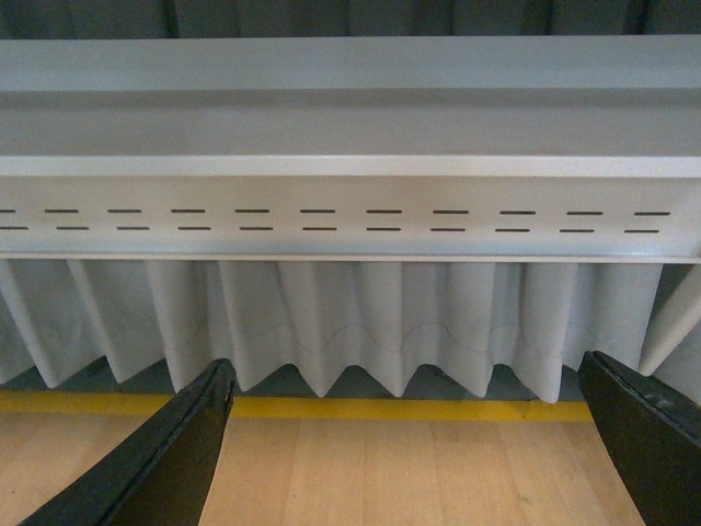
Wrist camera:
**Estimate the distance between the camera and the spot at (113, 458).**
Approximately 6.8 cm.

**Give me the depth of the spot at (29, 267).**
Approximately 73.2 cm.

**distance from camera to the spot at (556, 293)?**
Maybe 67.6 cm.

**How far away from the viewer does the spot at (459, 220) sit?**
60.2 cm.

**What's the camera's distance to the spot at (402, 315)?**
Approximately 75.7 cm.

**Distance of the spot at (313, 377) from the lens?**
Looks like 69.8 cm.

**How far does the spot at (284, 480) lie from the point of view of this shot?**
Depth: 69.4 cm.

